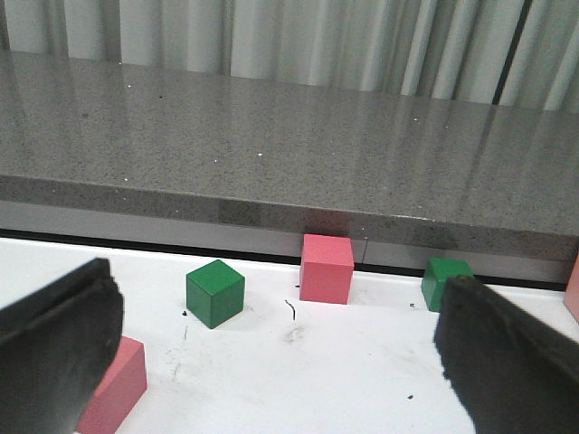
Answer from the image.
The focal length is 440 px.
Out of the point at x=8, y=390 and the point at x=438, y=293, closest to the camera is the point at x=8, y=390.
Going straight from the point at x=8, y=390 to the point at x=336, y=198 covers 535 mm.
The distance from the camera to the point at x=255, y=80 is 1100 mm.
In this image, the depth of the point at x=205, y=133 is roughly 749 mm.
